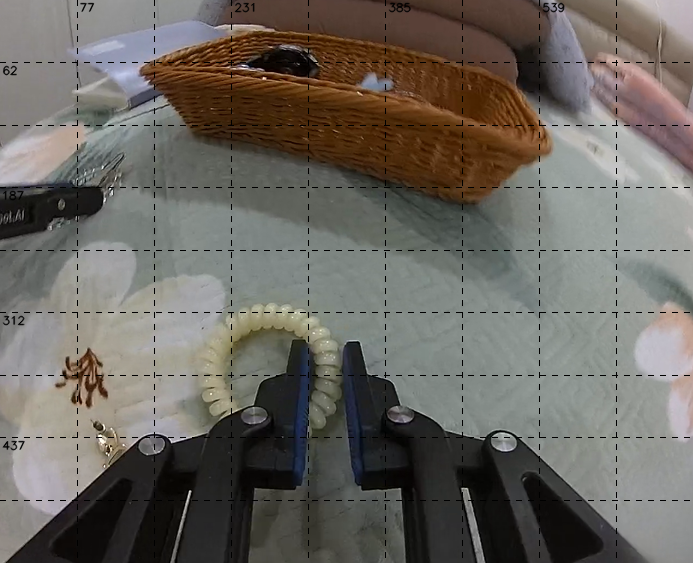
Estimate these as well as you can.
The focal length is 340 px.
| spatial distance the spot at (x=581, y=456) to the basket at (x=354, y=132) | 8.1 inches |
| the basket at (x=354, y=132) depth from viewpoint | 7.2 inches |
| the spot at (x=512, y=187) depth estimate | 9.3 inches |
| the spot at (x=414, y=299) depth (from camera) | 6.0 inches |
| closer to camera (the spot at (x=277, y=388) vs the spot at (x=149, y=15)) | the spot at (x=277, y=388) |
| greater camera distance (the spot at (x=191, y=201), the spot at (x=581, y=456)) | the spot at (x=191, y=201) |
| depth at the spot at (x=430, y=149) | 6.7 inches |
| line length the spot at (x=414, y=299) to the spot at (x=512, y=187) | 6.1 inches |
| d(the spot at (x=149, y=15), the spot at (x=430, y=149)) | 54.1 inches |
